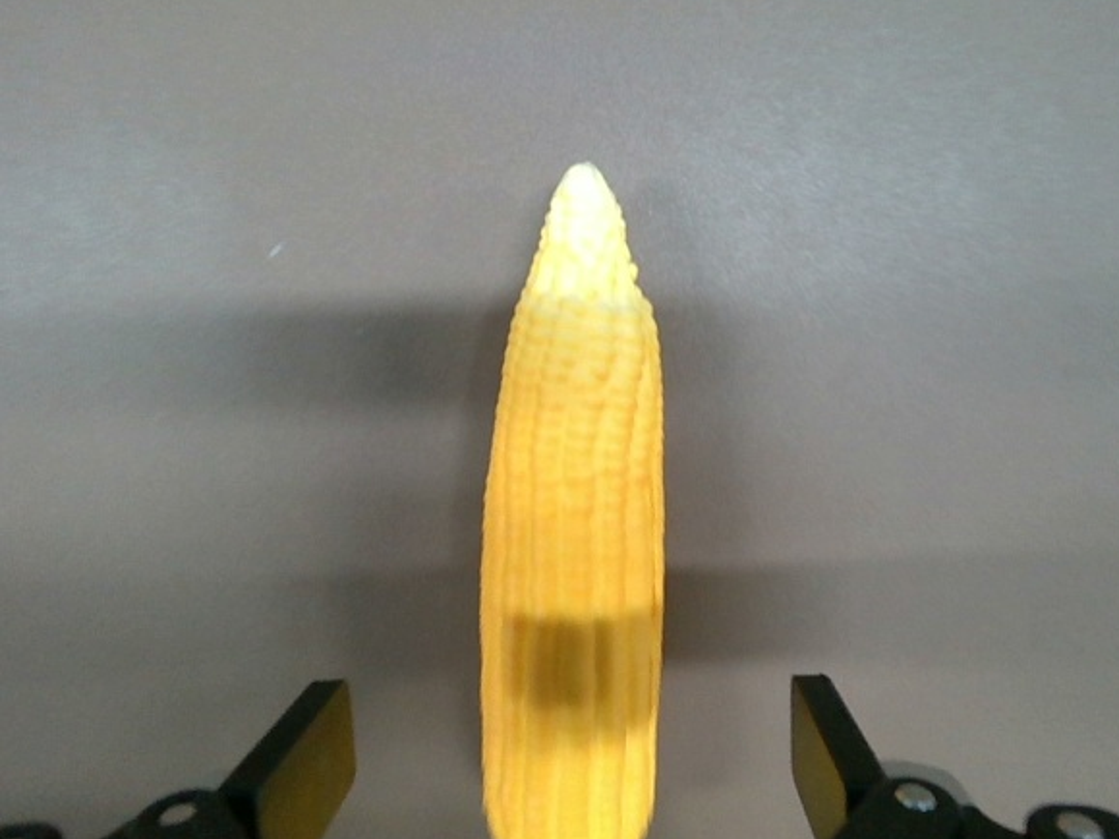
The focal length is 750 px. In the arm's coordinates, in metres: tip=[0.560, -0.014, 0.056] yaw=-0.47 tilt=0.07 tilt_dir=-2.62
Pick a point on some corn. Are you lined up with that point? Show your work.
Corn: at (573, 555)
Where the gripper would land: (578, 664)
Gap right in the picture: about -0.001 m
Gap up in the picture: about 0.026 m
Picture right, in the arm's axes = (cos(yaw), sin(yaw)) = (cos(-0.47), sin(-0.47)) = (0.892, -0.453)
Picture up, in the arm's axes = (-sin(yaw), cos(yaw)) = (0.453, 0.892)
Move = gap right * picture right + gap up * picture up = -0.001 * (0.892, -0.453) + 0.026 * (0.453, 0.892) = (0.011, 0.024) m
Target = tip + move = (0.560, -0.014) + (0.011, 0.024) = (0.571, 0.010) m
Length of the move = sqrt(0.011^2 + 0.024^2) = 0.026 m
Lined up (within 0.02 m)? 0.026 >= 0.02, so no
